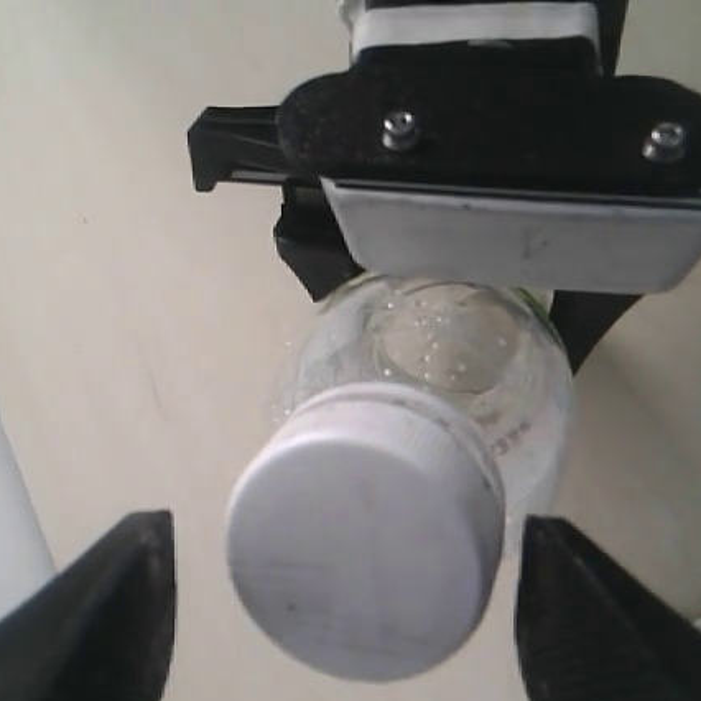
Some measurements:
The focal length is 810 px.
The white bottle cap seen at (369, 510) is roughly 4.0 centimetres across.
